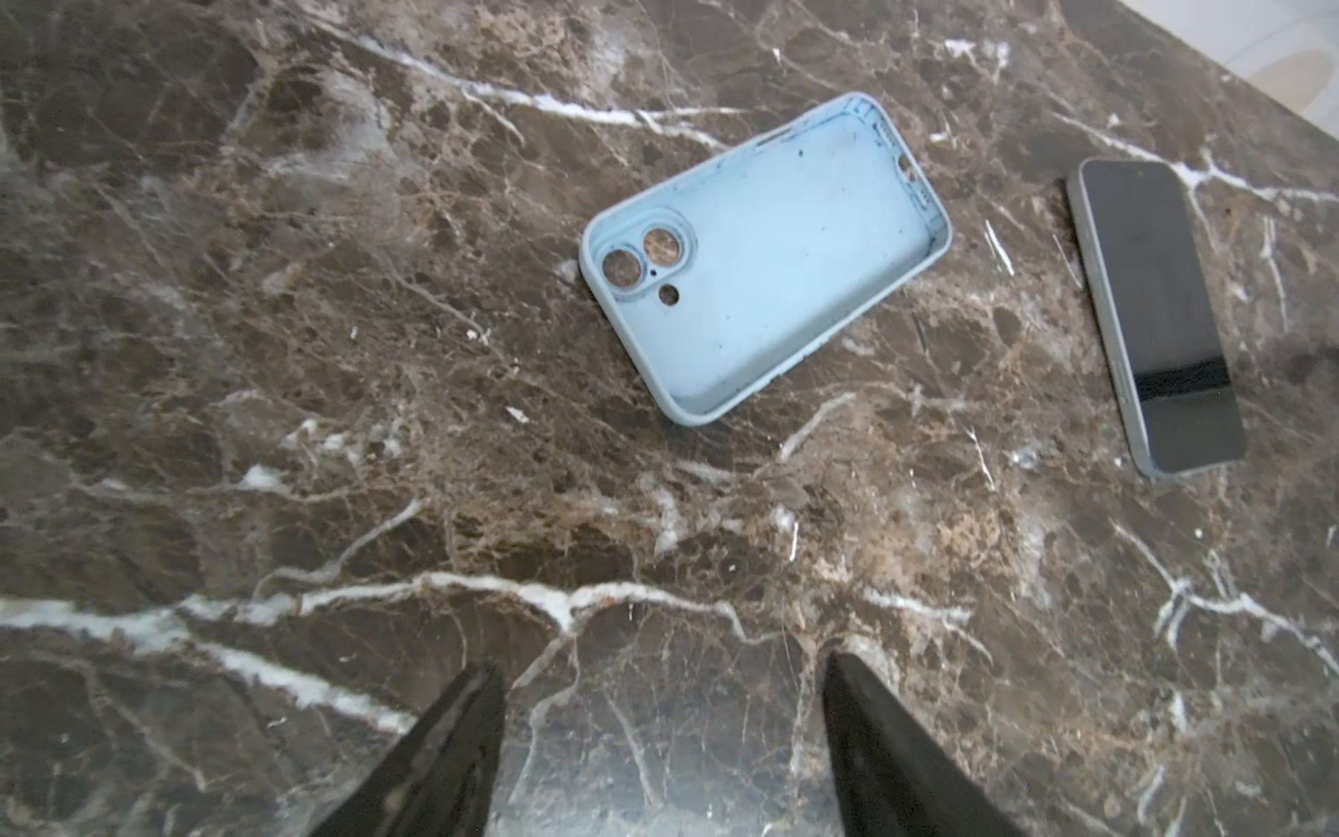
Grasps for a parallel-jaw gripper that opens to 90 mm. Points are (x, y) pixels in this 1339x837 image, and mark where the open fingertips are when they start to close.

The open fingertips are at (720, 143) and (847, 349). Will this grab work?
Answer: Yes

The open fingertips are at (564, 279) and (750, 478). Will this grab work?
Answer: No

